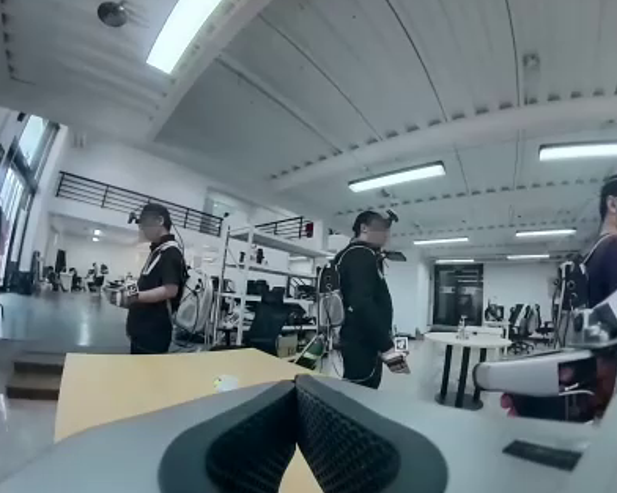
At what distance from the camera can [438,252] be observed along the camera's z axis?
17.650 ft

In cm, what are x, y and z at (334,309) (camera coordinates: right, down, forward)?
(13.8, 32.9, 121.2)

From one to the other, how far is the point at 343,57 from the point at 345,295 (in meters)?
1.713

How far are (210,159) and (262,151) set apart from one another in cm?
69.1

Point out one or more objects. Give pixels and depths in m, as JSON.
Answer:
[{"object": "box", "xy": [225, 381], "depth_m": 0.579}]

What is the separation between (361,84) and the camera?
5.877ft

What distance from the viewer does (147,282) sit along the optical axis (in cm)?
126.5

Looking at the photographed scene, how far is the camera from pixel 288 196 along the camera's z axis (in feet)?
13.042

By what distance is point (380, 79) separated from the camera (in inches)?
67.78

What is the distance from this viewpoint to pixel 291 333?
3235 mm

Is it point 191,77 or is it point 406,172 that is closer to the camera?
point 191,77

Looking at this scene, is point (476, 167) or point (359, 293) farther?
point (476, 167)

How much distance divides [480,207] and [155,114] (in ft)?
16.523

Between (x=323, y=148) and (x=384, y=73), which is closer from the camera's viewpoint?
(x=384, y=73)

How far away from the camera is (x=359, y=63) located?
1.597 metres

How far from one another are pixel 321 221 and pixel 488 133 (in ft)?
10.289

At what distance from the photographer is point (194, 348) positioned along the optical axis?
2.490m

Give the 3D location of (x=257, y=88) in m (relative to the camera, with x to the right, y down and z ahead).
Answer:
(-0.430, -1.403, 1.888)
